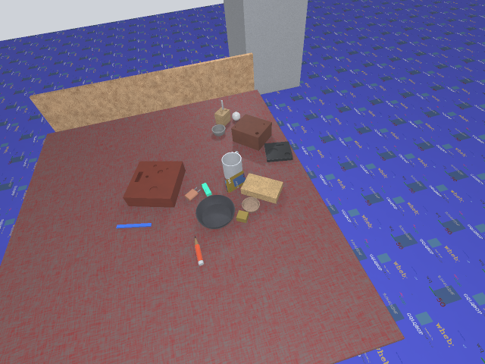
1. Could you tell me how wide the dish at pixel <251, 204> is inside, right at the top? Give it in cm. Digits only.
6.2
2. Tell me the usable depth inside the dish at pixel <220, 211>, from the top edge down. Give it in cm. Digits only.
3.5
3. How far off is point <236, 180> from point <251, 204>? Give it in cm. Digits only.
11.6
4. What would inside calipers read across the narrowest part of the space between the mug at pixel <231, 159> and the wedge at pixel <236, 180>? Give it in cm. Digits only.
1.8
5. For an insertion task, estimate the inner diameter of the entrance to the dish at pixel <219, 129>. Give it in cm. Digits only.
5.8
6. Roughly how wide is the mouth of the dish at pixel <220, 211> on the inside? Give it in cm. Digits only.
14.1
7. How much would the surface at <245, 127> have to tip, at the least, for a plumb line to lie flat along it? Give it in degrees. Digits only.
90
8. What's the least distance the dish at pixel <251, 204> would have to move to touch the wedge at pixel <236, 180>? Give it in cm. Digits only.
7.6
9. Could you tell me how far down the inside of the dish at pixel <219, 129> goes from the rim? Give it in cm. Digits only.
2.4
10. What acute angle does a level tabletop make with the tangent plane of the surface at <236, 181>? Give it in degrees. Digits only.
76
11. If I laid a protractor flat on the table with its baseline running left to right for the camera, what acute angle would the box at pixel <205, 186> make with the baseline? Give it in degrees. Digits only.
63
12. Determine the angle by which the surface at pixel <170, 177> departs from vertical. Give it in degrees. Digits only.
90
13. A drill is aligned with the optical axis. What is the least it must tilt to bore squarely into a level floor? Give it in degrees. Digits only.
41
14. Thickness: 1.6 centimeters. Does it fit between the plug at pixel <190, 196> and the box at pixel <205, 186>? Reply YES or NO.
NO.
